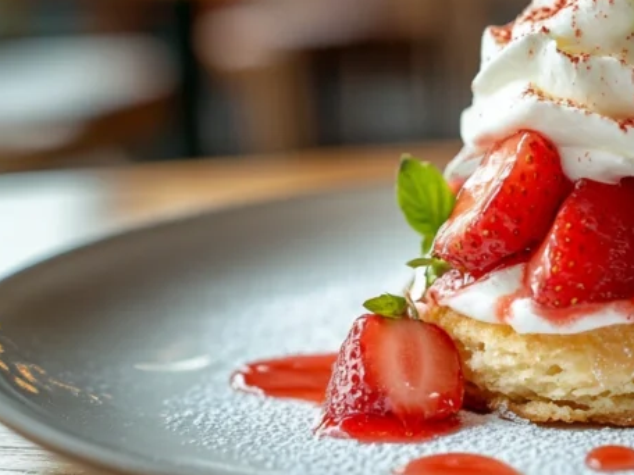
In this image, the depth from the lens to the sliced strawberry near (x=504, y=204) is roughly 44.3 centimetres.
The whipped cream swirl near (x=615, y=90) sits 45.7 centimetres from the camera.
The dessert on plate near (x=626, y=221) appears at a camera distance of 44.4 centimetres.
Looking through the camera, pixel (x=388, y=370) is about 42.4 centimetres away.
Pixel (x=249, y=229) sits 54.8 centimetres from the camera.
